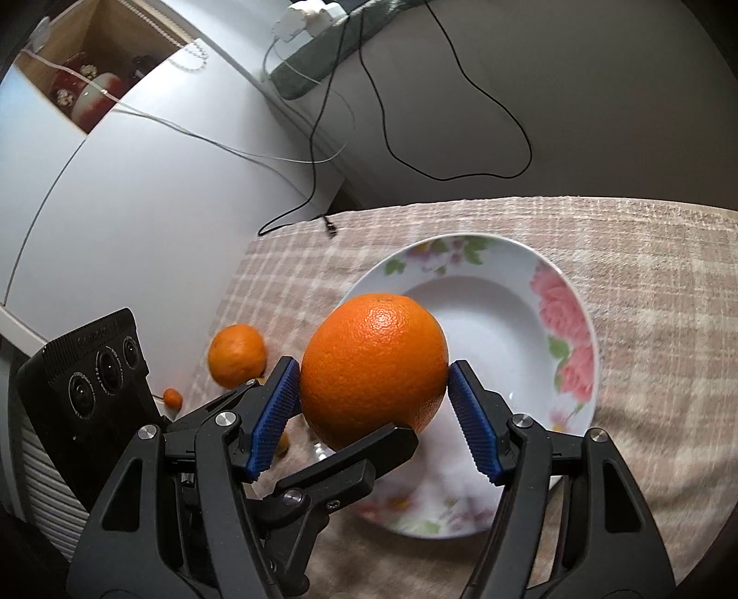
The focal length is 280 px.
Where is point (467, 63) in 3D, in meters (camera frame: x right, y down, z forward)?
(0.139, -0.328, 0.293)

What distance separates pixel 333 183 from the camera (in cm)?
64.5

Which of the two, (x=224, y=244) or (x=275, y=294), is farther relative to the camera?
(x=224, y=244)

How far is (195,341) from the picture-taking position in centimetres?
43.4

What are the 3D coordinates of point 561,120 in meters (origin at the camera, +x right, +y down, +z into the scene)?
(0.293, -0.264, 0.305)

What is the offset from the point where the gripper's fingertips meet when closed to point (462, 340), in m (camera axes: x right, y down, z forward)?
(0.055, -0.006, 0.038)

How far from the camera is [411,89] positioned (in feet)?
1.221

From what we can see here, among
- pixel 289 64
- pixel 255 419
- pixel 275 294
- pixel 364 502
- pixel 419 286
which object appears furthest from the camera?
pixel 289 64

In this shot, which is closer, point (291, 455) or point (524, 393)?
point (524, 393)

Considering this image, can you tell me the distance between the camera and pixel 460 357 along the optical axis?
0.537 feet

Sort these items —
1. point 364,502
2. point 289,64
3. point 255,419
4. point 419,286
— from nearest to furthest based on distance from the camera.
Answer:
1. point 255,419
2. point 364,502
3. point 419,286
4. point 289,64

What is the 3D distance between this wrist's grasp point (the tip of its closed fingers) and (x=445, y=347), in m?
0.036

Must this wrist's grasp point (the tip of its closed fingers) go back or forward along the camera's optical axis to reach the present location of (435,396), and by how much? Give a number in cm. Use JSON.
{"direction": "back", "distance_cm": 2.2}

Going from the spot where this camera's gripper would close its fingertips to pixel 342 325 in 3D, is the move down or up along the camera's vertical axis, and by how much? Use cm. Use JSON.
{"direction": "up", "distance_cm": 2.3}

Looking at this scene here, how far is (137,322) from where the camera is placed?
350 mm

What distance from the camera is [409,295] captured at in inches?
7.68

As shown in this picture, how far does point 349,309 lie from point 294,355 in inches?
6.79

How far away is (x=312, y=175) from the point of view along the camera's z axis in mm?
599

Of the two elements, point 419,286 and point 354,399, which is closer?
point 354,399

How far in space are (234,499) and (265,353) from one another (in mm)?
257

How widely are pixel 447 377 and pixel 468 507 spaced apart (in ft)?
0.227

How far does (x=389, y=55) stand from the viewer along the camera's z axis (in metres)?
0.322

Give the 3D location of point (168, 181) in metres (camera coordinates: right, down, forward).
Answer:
(-0.345, -0.187, 0.368)

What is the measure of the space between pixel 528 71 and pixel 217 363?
53.7 cm

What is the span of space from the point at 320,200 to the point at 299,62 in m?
0.319

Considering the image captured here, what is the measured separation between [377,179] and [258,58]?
40.6 centimetres

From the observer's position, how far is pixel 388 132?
1.564ft
